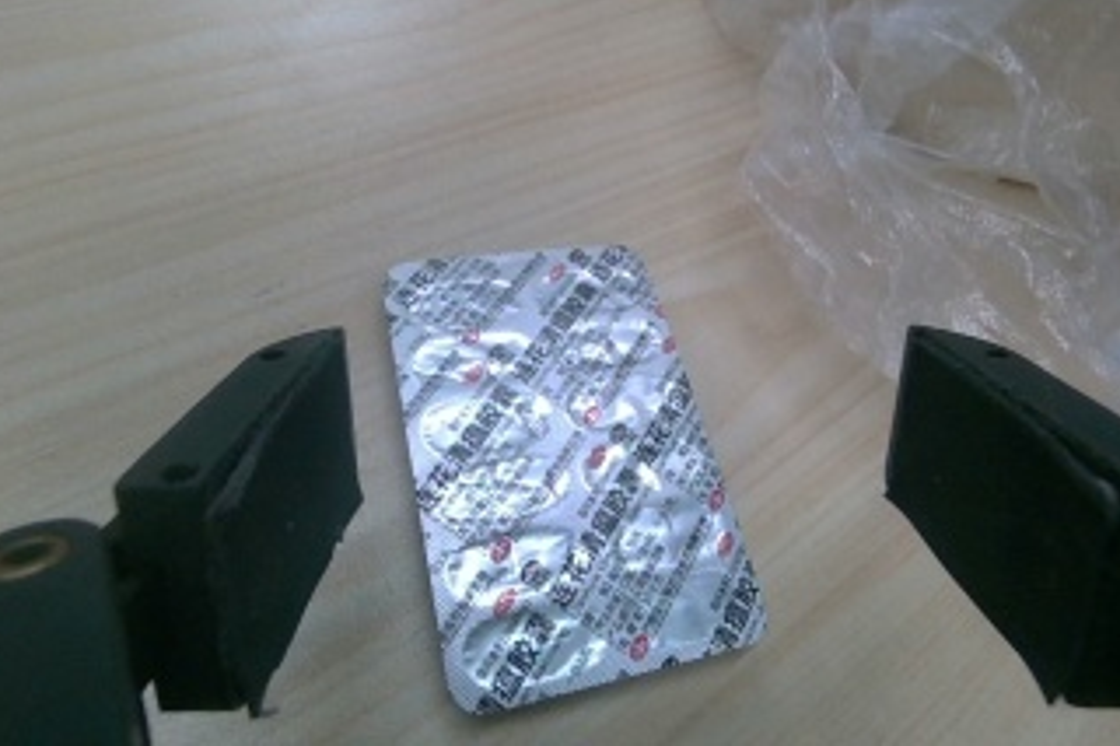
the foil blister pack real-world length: 83 mm.
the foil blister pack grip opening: 55 mm.
